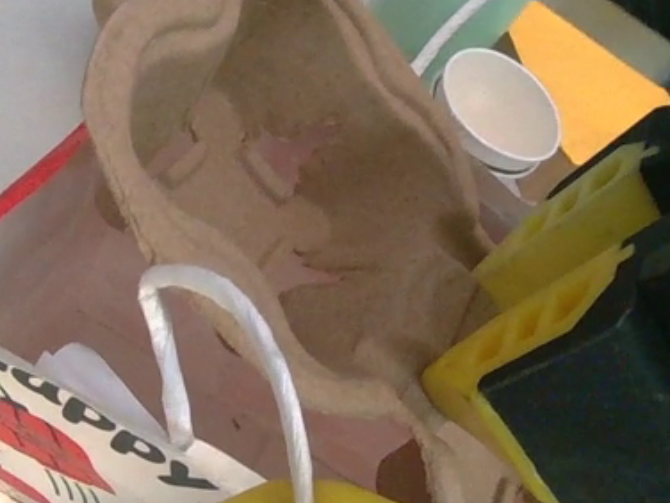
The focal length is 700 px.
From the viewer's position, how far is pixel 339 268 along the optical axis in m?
0.191

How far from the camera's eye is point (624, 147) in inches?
6.41

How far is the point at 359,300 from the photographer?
0.577 feet

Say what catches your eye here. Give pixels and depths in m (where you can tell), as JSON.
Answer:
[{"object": "brown cardboard cup carrier", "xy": [278, 188], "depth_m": 0.205}, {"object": "mint-green tumbler", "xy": [419, 0], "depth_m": 0.522}, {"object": "takeout coffee cup", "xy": [499, 109], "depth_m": 0.451}, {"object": "paper bag", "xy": [47, 402]}]

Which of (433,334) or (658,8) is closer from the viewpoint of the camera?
(658,8)

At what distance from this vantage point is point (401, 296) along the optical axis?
0.562 feet

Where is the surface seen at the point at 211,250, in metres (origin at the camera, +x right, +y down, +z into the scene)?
(-0.024, 0.000, 0.136)

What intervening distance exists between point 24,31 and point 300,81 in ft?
1.211

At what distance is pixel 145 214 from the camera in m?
0.127

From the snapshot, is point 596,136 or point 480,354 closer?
point 480,354

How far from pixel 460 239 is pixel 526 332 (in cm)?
5.7

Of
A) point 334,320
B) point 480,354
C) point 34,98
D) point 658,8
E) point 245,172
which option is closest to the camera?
point 658,8

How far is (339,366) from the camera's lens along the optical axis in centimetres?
16.4

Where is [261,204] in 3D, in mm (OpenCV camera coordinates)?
(-22, -14, 204)

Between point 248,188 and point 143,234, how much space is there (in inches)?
3.19

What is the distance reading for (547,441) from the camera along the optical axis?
13.8 cm

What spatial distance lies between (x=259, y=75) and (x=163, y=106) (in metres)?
0.038

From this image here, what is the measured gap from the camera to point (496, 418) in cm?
14.2
